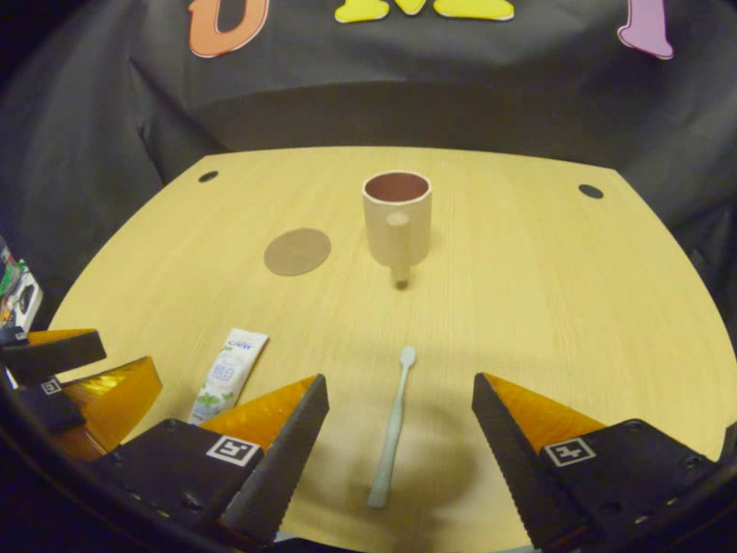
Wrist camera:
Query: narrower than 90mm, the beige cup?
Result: yep
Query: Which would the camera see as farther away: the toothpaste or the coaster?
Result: the coaster
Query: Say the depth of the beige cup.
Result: about 351mm
